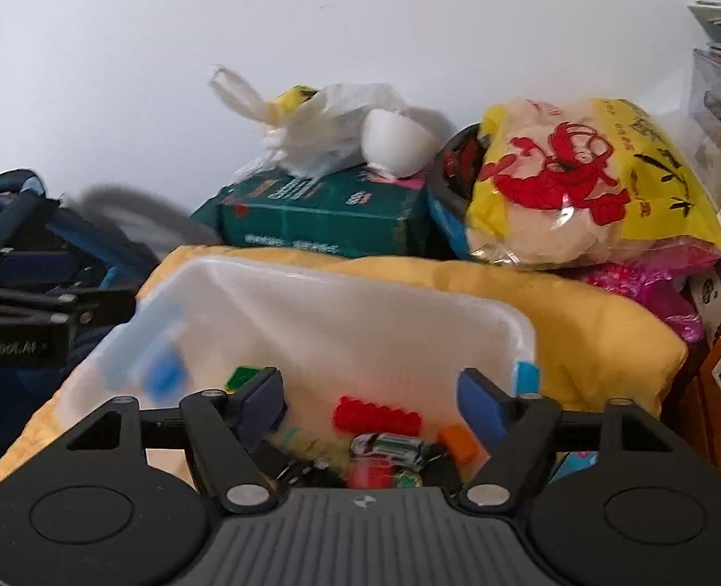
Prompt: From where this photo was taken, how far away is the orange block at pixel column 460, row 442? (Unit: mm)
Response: 307

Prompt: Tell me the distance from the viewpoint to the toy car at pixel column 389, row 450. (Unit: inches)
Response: 11.7

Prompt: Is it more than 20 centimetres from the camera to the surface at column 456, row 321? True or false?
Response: true

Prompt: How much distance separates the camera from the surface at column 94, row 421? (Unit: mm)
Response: 73

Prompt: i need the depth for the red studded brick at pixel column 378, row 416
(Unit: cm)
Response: 33.2

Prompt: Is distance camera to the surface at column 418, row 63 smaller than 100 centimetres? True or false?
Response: true

